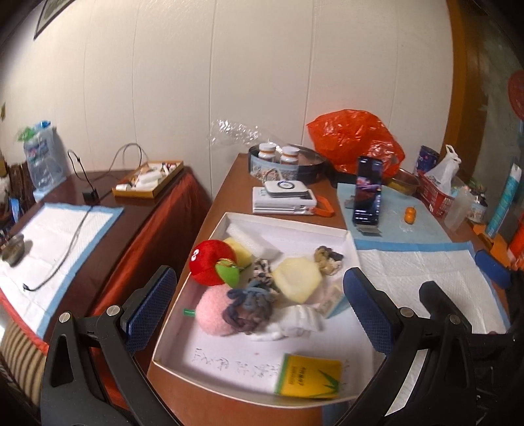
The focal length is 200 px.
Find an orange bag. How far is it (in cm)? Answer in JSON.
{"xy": [344, 135], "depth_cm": 54.8}
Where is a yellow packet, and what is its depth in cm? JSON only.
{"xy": [304, 376], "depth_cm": 16.4}
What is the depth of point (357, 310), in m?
0.085
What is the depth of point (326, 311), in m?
0.247
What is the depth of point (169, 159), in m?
0.866
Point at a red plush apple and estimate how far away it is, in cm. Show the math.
Pixel: (206, 255)
Edge pixels: (199, 283), (223, 241)
Apparent size = √((223 - 199)² + (283 - 241)²) = 48 px
Real size ≈ 6.7 cm
Depth = focal length · real size / apparent size = 200 · 6.7 / 48 = 27.9 cm
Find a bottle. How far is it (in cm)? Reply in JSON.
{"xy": [290, 153], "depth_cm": 57.4}
